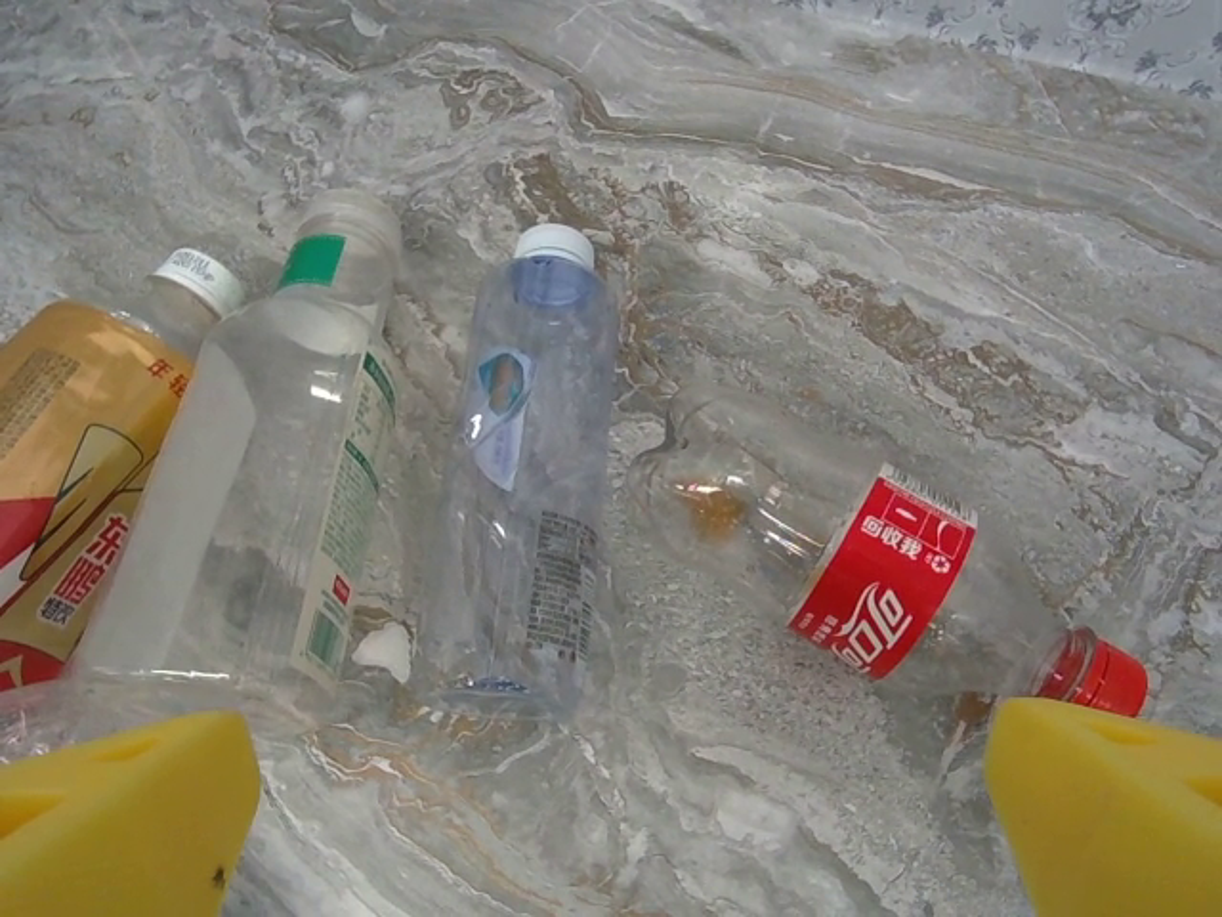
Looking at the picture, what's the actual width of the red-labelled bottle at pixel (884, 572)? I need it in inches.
2.2

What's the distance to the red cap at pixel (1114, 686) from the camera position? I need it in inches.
8.1

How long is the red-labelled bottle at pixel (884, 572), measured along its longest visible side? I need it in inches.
6.7

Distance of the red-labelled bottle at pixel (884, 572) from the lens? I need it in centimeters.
20.5

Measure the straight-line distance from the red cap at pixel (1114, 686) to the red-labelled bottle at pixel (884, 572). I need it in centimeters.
7.3

